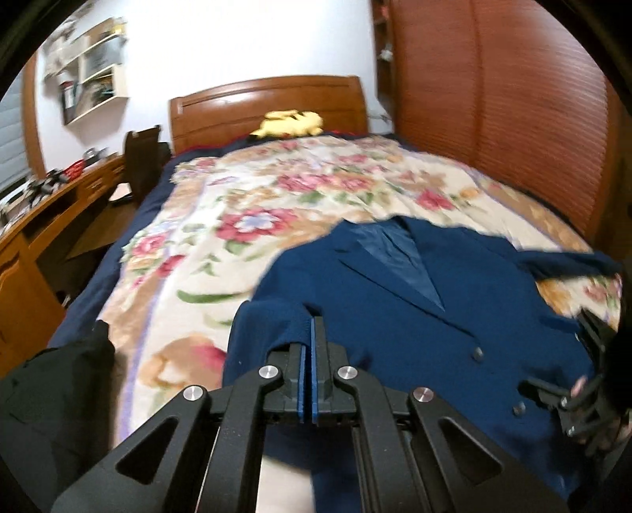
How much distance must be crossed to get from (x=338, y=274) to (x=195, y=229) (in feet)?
1.334

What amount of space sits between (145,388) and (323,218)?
0.511 m

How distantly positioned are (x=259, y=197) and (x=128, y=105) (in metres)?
1.543

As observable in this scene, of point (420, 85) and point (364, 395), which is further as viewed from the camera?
point (420, 85)

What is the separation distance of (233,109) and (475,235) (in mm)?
1599

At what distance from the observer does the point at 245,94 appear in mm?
1319

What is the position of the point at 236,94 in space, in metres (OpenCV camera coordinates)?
(-0.497, -1.164, 1.305)

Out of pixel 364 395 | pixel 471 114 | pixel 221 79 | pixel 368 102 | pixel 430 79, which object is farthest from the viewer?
pixel 368 102

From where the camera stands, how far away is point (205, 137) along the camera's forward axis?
136.5cm

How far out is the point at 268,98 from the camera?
4.485ft

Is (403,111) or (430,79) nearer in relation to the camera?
(430,79)

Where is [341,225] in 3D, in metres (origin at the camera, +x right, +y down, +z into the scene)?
(0.066, -0.083, 0.502)

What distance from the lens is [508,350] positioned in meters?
0.228

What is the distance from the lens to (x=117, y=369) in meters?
0.257

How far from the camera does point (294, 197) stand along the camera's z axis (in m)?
0.708

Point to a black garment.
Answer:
(51,395)

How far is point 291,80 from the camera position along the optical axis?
135.6 cm

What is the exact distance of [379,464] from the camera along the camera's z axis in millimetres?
41
